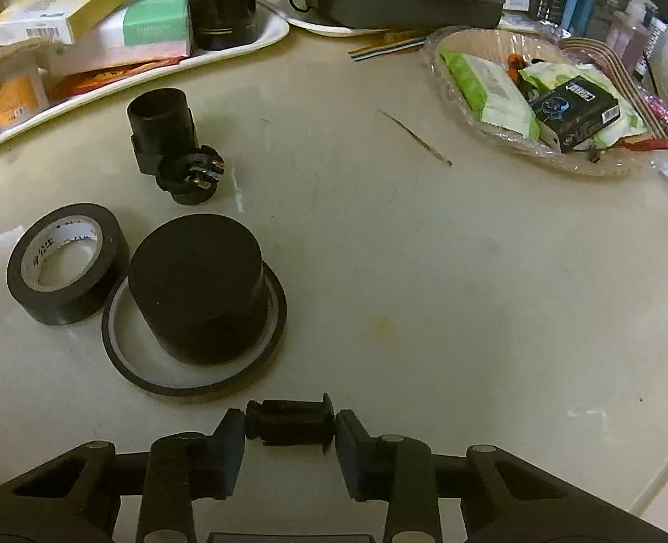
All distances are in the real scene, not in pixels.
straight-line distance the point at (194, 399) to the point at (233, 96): 9.6 in.
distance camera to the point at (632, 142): 11.8 in.
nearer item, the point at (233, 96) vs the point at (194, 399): The point at (194, 399).
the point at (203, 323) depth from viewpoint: 6.0 in.
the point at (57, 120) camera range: 11.6 in.
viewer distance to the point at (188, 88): 12.6 in.
